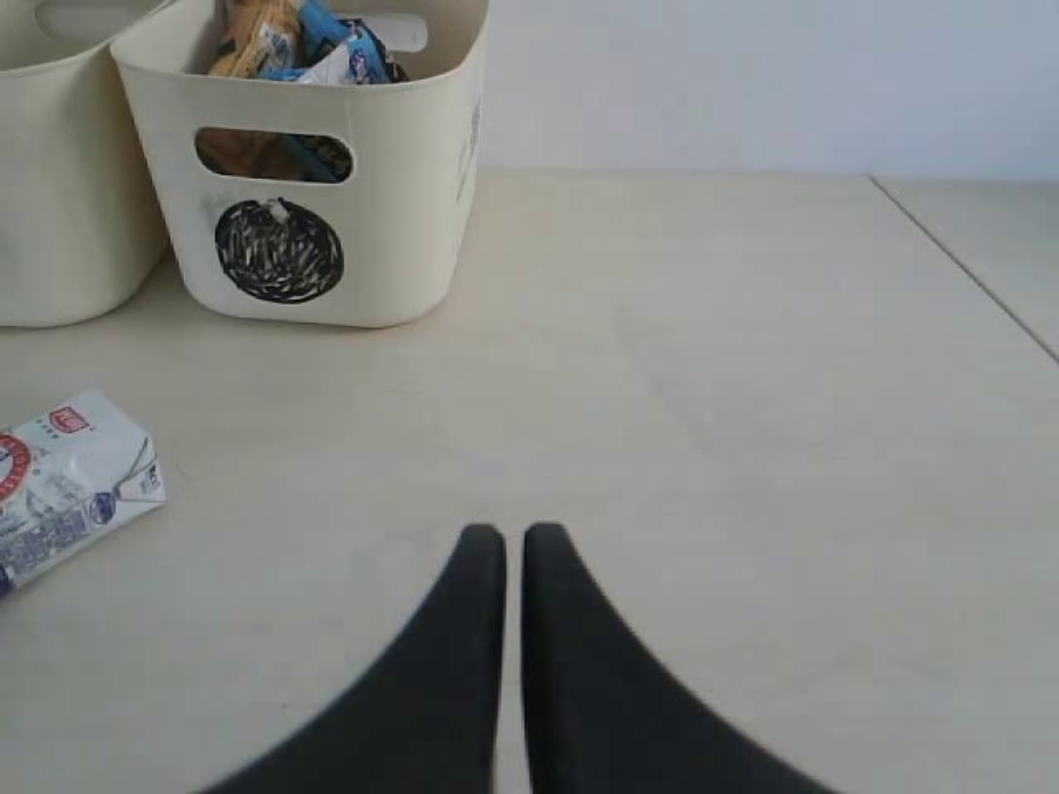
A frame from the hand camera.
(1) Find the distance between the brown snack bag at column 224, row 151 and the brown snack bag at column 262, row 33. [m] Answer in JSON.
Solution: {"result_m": 0.107}
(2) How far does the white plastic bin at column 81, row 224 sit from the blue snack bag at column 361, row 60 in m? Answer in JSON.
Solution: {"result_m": 0.182}
